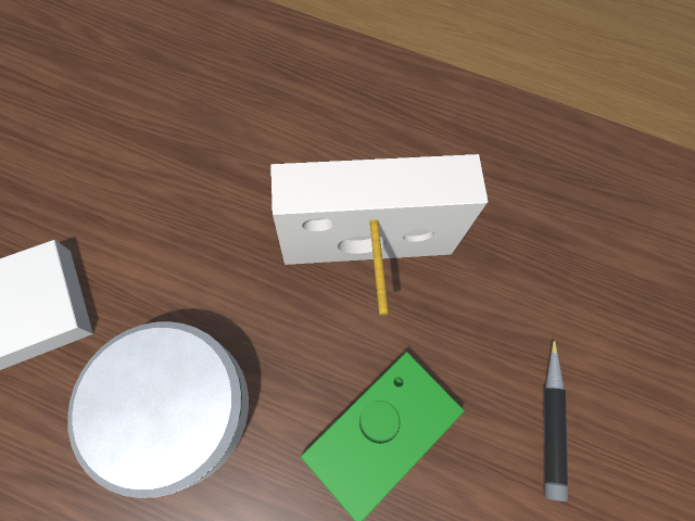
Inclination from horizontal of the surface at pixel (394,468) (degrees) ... 0
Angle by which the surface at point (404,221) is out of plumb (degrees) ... 0
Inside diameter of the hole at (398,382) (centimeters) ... 0.6
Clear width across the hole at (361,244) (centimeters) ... 2.8
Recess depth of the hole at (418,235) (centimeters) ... 0.4
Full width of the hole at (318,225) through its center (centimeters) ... 1.7
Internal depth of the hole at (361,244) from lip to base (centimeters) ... 0.8
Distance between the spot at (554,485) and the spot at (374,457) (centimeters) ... 9.7
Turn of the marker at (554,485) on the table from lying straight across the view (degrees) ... 83
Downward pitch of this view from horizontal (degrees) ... 70
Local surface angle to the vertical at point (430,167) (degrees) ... 90
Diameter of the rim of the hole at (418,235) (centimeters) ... 1.8
